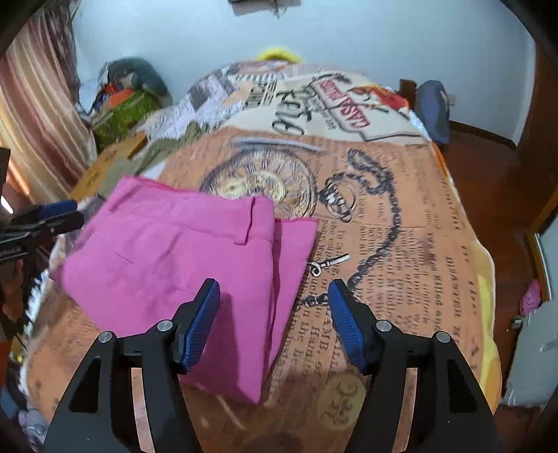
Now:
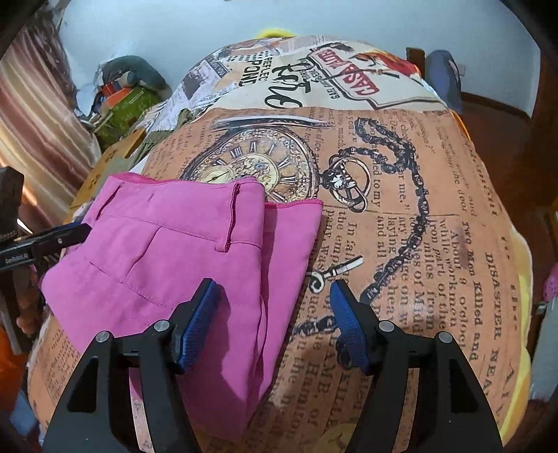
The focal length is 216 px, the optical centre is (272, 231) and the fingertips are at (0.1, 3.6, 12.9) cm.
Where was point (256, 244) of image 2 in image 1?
[270, 240]
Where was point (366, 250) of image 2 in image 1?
[351, 249]
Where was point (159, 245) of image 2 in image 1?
[185, 242]
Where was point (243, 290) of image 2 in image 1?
[258, 281]
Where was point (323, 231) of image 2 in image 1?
[319, 235]
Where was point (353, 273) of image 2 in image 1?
[341, 265]
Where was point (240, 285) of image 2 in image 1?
[255, 277]
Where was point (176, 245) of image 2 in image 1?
[200, 242]
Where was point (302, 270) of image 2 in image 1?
[303, 267]
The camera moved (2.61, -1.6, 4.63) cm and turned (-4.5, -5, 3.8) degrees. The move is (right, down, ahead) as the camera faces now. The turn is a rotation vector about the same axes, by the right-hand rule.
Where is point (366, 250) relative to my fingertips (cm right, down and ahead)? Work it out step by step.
In image 1: (351, 249)
Lens distortion: small
Corrected for the turn = (351, 249) rotated by (4.5, 5, -3.8) degrees = (373, 226)
Shift in y = 226 - 250 = -24 px
Pixels from centre = 226 - 231 = -5 px
Depth = (focal length · move down - pixels from centre · move ahead) / shift = (216 · (-1.6) - (-5) · 4.63) / (-24) = (-345.6 - (-23.15)) / (-24) = -322.45 / (-24) = 13.4 cm
Right of the camera ≈ 6.3 cm
Down from the camera ≈ 1.3 cm
Offset = (right, down, depth) - fingertips = (6.3, 1.3, 13.4) - (0.1, 3.6, 12.9) = (6.2, -2.3, 0.5) cm
Between the fingers? no
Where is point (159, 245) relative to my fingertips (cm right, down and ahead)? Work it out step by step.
In image 1: (185, 242)
Lens distortion: too large to triangulate
Depth ≈ 13.6 cm
Right of the camera ≈ -7.9 cm
Down from the camera ≈ 1.0 cm
Offset = (right, down, depth) - fingertips = (-7.9, 1.0, 13.6) - (0.1, 3.6, 12.9) = (-8.0, -2.6, 0.7) cm
Between the fingers? no
